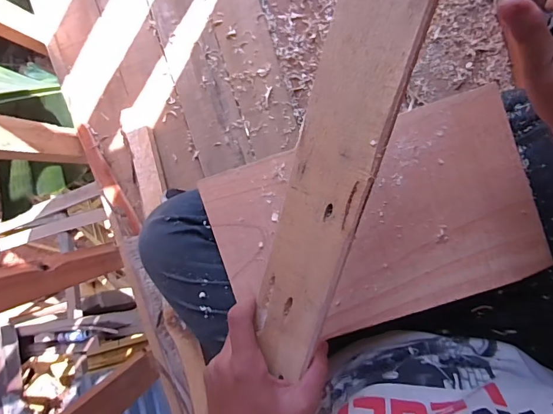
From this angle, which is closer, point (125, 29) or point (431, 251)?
point (431, 251)

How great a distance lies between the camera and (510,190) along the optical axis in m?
0.392

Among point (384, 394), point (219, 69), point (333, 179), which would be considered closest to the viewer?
point (333, 179)

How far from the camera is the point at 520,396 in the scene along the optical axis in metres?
0.321

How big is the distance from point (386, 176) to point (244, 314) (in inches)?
7.97

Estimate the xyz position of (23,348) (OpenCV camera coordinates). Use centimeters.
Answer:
(-108.1, 60.7, 176.1)

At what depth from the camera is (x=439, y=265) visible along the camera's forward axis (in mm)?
399

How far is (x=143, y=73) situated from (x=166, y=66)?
0.041 metres

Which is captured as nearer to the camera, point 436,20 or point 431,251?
point 431,251

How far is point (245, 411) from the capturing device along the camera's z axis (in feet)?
0.997

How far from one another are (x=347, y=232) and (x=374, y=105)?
0.089 m

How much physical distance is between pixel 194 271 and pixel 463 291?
29.3cm

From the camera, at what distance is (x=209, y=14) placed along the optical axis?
65.2 cm

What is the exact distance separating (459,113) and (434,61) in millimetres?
239

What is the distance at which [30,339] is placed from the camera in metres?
1.775

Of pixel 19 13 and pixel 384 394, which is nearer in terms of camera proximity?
pixel 384 394

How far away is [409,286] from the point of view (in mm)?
406

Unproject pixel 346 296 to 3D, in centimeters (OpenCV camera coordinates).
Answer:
(7.4, 9.5, 41.3)

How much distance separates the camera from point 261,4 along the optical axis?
0.634 meters

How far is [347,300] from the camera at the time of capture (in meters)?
0.412

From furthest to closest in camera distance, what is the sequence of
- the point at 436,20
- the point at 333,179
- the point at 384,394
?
1. the point at 436,20
2. the point at 384,394
3. the point at 333,179

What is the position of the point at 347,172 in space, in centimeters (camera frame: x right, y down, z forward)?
(4.9, -2.4, 27.0)

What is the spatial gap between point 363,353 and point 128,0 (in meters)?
0.656
